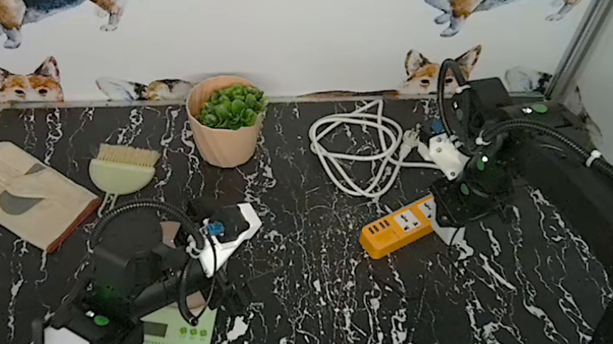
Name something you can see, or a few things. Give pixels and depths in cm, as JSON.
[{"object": "beige work glove", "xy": [41, 206], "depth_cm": 107.9}, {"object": "pink pot with green plant", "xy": [225, 111], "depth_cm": 104.4}]
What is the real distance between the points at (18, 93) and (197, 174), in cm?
42.9
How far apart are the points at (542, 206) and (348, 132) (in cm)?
36.6
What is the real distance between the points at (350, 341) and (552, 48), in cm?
71.3
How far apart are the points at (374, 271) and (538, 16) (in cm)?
57.9
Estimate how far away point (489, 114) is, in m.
0.682
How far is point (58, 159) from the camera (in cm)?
115.8
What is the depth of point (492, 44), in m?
1.193
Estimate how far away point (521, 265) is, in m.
1.003
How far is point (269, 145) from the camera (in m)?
1.179
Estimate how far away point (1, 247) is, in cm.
102.8
